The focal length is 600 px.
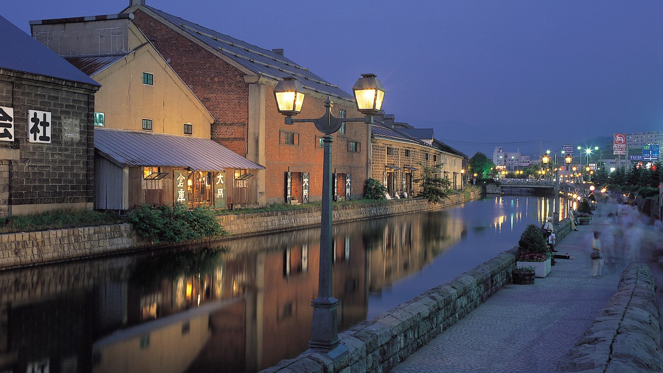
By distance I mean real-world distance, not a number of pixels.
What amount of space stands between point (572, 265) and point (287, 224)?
15.8 metres

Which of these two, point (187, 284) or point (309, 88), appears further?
point (309, 88)

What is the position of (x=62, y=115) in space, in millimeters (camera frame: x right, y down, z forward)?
(-9568, -2538, 21339)

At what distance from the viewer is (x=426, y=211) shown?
169ft

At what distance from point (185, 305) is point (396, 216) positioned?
32.6 meters

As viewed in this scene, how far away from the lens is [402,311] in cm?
988

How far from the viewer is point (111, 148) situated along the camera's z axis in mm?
24278

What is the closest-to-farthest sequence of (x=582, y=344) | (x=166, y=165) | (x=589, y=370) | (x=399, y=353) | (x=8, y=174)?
(x=589, y=370), (x=582, y=344), (x=399, y=353), (x=8, y=174), (x=166, y=165)

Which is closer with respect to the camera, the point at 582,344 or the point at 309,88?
the point at 582,344

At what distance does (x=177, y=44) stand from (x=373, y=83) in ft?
94.5

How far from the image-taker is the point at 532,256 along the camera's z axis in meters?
17.2

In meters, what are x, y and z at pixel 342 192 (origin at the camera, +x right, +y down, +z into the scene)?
(0.81, 0.43, 45.41)

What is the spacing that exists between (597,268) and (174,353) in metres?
12.3

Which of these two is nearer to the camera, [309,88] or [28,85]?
[28,85]

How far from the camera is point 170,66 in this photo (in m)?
34.2

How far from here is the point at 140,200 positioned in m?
24.4

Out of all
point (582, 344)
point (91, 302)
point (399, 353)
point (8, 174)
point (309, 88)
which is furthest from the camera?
point (309, 88)

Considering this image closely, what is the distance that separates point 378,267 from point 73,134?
39.5ft

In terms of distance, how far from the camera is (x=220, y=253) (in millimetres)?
22333

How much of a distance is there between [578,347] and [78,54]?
28.5 metres

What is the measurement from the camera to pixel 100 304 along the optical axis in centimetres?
1368

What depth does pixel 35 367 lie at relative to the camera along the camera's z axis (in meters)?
9.25

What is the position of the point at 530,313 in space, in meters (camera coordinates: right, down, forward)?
(4.22, 2.69, 12.63)
